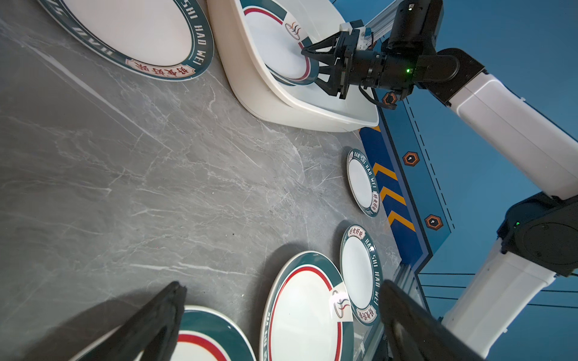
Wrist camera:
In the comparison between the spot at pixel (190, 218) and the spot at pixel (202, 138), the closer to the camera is the spot at pixel (190, 218).
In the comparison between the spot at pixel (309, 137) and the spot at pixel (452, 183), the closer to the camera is the spot at pixel (309, 137).
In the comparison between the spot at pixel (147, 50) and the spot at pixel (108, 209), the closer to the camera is the spot at pixel (108, 209).
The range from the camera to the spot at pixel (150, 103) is two hundred thirty-one millimetres.
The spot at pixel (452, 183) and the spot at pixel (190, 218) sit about seven hundred eight millimetres from each other.
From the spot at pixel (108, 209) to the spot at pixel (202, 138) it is one hundred twenty-two millimetres.
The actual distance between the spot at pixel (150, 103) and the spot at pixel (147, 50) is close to sixty-four millimetres.
